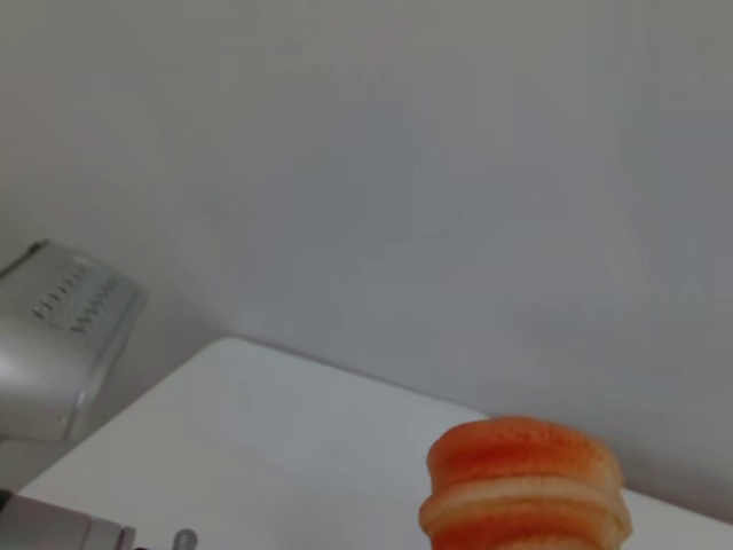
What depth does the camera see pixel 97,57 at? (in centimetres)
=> 56.0 cm.
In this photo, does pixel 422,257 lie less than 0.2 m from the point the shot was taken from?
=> No.
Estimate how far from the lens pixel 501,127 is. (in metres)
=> 0.378 m.
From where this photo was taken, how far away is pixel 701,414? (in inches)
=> 16.2 in.
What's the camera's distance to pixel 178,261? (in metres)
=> 0.699 m.
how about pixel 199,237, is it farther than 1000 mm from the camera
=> No.
